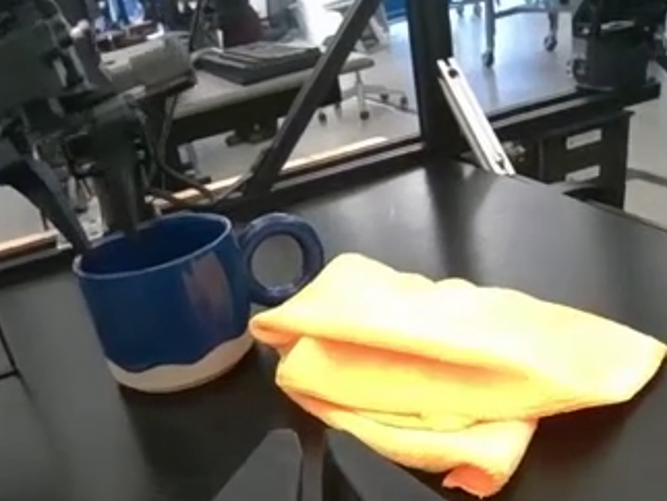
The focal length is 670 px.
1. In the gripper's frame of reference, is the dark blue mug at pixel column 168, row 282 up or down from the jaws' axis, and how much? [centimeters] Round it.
4 down
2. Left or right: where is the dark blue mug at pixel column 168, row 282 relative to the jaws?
left
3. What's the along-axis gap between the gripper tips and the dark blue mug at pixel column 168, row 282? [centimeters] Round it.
28
